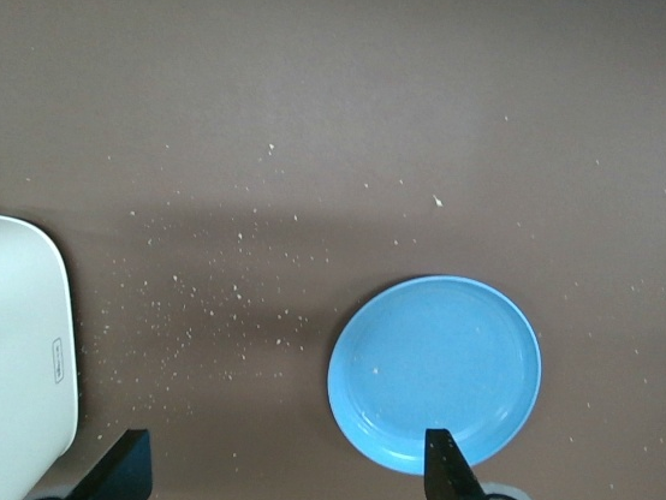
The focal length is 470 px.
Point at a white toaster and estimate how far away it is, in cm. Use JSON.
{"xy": [4, 373], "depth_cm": 31.3}
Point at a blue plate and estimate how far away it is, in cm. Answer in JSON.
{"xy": [439, 353], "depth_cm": 44.2}
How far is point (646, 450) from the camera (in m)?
0.484
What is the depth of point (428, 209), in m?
0.419
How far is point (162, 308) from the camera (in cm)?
42.6
